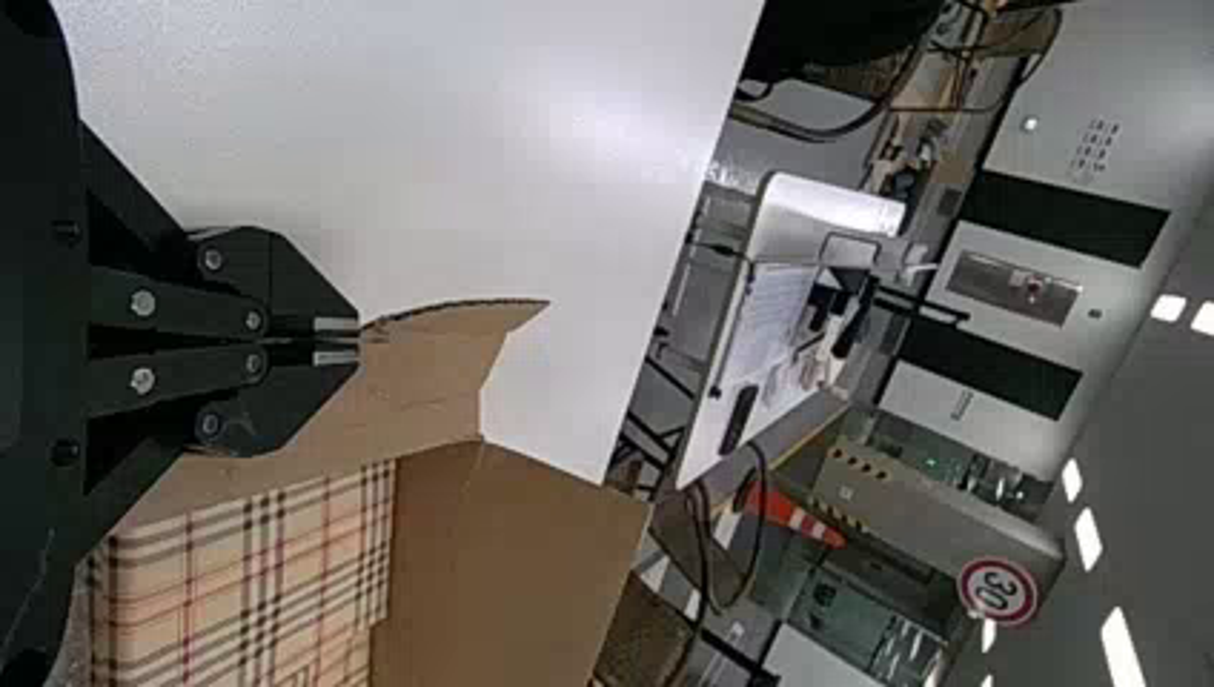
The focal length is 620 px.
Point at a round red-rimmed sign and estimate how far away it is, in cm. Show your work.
Location: (997, 588)
Endpoints: (988, 616), (1010, 566)
Span in pixels = √((1010 − 988)² + (616 − 566)²) = 55 px
Physical span ≈ 37.8 cm
Distance from the camera = focal length × physical span ÷ span in pixels = 620 × 37.8 ÷ 55 = 426.1 cm
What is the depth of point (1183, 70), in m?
6.846
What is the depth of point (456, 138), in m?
0.305
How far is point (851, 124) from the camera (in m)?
1.193
